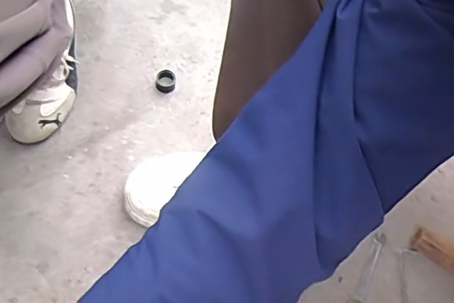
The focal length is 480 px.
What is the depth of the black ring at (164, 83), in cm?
78.0
